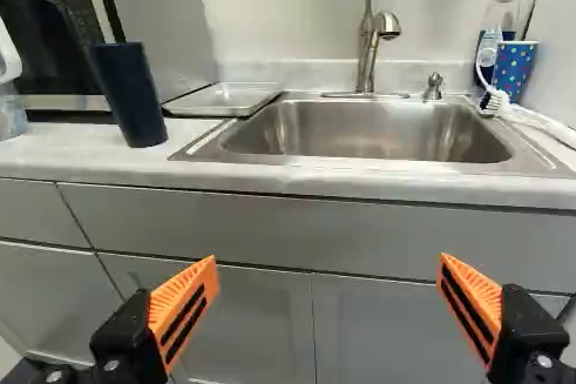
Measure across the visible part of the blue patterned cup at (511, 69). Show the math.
True size ≈ 8.4 cm
Endpoints: (496, 66), (530, 73)
Size in pixels = √((530 − 496)² + (73 − 66)²) = 35 px
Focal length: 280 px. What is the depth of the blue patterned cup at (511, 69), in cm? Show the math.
Distance = focal length × true size ÷ size in pixels = 280 × 8.4 ÷ 35 = 67.2 cm
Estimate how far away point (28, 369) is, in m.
0.969
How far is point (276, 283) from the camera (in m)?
0.548
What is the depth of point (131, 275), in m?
0.601
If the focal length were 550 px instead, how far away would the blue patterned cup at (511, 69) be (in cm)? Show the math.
Distance = focal length × true size ÷ size in pixels = 550 × 8.4 ÷ 35 = 132.0 cm
